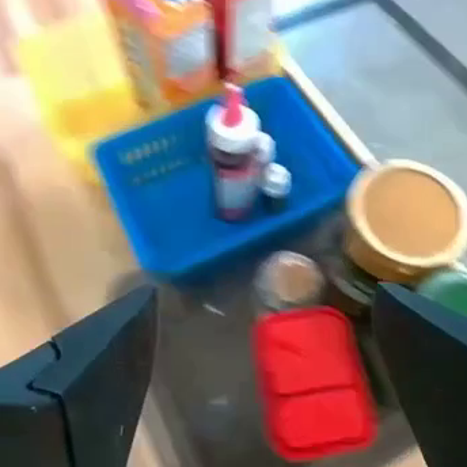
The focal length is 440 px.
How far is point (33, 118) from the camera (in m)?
0.392
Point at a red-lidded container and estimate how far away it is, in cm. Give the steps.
Location: (319, 409)
Endpoints: (262, 394), (361, 371)
Size in pixels = √((361 - 262)² + (394 - 371)²) = 102 px
True size ≈ 4.8 cm
Distance = focal length · true size / size in pixels = 440 · 4.8 / 102 = 20.7 cm
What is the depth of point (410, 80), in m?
1.223
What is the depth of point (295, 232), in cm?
30.2
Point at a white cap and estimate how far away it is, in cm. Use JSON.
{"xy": [277, 174], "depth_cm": 30.8}
